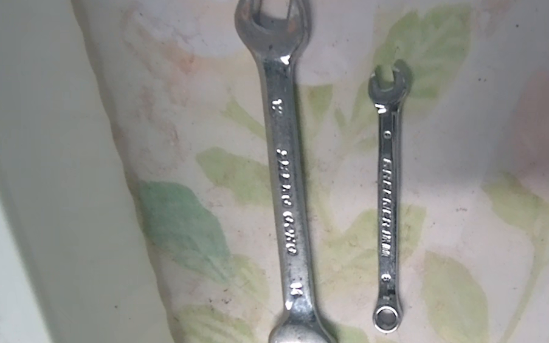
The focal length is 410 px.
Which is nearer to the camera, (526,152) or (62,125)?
(526,152)

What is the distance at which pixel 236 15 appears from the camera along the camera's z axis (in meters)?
0.174

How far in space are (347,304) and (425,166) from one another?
2.55 inches

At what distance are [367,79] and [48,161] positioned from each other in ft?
0.354

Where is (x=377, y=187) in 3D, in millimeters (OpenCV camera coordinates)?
(42, 6, 161)

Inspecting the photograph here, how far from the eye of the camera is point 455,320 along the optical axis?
15.3cm

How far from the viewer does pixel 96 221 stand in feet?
0.555

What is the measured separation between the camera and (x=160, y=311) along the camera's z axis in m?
0.193

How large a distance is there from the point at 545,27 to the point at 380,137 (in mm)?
70

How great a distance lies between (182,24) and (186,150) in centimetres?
4.5

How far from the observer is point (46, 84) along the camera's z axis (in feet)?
0.543

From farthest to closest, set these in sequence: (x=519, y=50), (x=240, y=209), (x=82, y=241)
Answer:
1. (x=240, y=209)
2. (x=82, y=241)
3. (x=519, y=50)

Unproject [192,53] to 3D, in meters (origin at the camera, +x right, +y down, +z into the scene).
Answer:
(-0.028, -0.042, 0.184)

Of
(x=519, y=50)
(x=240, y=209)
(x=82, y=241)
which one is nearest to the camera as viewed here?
(x=519, y=50)

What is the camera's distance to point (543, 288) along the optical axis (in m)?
0.138

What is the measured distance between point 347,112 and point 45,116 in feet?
0.322

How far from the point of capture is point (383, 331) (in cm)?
16.5

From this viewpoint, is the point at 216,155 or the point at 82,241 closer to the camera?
the point at 82,241

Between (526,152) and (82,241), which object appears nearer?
(526,152)

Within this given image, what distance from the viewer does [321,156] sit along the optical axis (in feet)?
0.552

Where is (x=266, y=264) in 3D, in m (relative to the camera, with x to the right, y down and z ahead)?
(-0.002, 0.038, 0.182)

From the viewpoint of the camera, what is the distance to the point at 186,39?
0.603ft

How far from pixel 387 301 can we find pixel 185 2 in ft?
0.444
